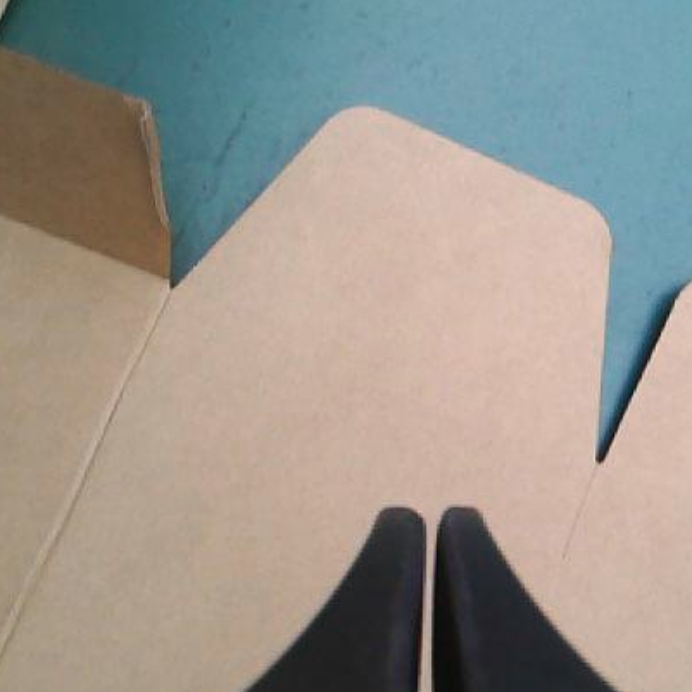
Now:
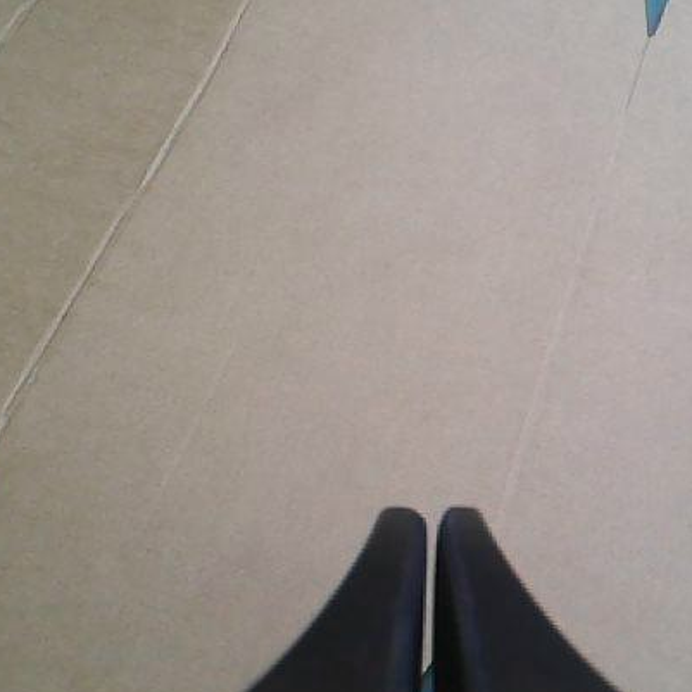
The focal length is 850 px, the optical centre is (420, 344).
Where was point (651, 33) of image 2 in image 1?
[600, 457]
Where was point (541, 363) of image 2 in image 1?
out of view
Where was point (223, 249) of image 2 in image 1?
out of view
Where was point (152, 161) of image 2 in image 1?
[6, 640]
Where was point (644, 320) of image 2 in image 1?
out of view
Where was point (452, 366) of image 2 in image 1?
out of view
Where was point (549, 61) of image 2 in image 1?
[484, 492]
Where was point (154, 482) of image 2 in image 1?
out of view
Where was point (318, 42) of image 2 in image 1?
[214, 459]
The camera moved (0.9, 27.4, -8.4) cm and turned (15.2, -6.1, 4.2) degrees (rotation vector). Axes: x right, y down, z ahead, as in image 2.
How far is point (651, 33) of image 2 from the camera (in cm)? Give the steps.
Same point in image 1: (600, 457)
Lens distortion: small
Without the rotation = (600, 457) rotated by (-15.2, 6.1, -4.2) degrees = (732, 689)
Disparity in y = 689 - 33 = 656 px
Pixels from centre = 689 - 344 = 345 px
Depth = (focal length * move down - pixels from centre * move ahead) / disparity = (850 * 27.4 - 345 * (-8.4)) / 656 = (23290 - (-2898)) / 656 = 26188 / 656 = 39.9 cm
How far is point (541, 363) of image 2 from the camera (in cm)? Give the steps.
Same point in image 1: out of view, so can't triangulate
Depth ~ 33.4 cm
